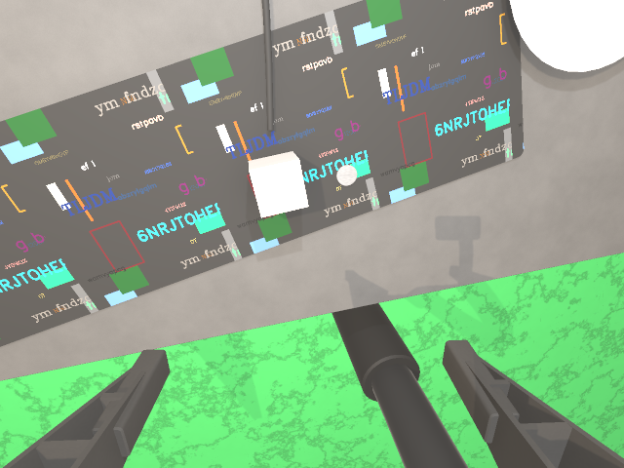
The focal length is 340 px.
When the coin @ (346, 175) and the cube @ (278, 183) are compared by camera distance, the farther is the coin.
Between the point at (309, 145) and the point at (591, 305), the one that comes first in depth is the point at (309, 145).
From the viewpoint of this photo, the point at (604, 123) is 418 mm away.
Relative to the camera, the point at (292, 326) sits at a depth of 1510 mm.
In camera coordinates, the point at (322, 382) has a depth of 1672 mm.
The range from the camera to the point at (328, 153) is 366 mm.
